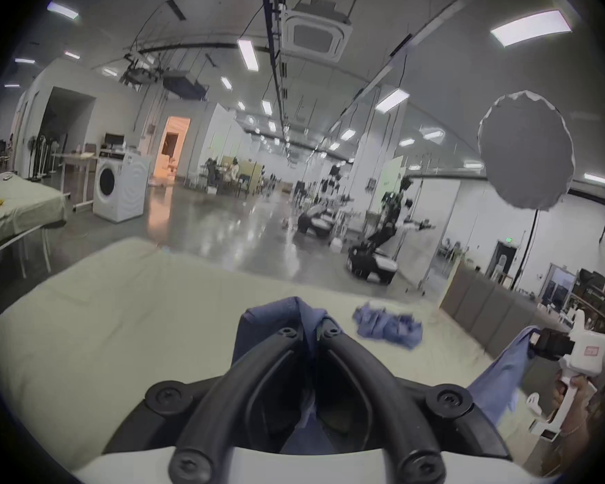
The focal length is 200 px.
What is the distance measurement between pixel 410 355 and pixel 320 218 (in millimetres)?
3935

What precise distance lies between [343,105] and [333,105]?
373 millimetres

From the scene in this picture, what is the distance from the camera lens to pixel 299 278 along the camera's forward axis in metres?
2.181

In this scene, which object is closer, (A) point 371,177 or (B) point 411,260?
(B) point 411,260

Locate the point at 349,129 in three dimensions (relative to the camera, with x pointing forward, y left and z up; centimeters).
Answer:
(626.4, -171.0, 413.6)

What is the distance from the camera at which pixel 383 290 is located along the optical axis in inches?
95.03

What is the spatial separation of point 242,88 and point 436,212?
7308mm

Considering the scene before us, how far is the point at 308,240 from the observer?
12.322 feet

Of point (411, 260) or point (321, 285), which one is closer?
point (321, 285)

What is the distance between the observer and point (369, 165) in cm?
571.2

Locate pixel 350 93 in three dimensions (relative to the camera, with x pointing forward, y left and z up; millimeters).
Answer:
(5480, -1672, 5269)

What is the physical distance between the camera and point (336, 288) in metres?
2.160

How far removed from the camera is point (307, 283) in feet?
6.907

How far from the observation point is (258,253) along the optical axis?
2.499 m

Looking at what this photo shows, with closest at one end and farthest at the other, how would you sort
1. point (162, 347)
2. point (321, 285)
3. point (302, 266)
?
point (162, 347)
point (321, 285)
point (302, 266)

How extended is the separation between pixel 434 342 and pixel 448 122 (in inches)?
308.17

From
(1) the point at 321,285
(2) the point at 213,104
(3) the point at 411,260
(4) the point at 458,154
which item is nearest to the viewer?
(1) the point at 321,285

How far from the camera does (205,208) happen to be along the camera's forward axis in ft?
12.323

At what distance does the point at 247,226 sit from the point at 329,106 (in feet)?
19.533

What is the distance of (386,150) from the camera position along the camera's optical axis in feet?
18.102

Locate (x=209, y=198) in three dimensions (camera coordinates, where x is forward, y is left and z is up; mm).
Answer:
(4869, 2530, 1174)

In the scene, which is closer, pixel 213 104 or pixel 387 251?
pixel 387 251

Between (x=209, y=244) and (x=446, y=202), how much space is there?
3.354 m
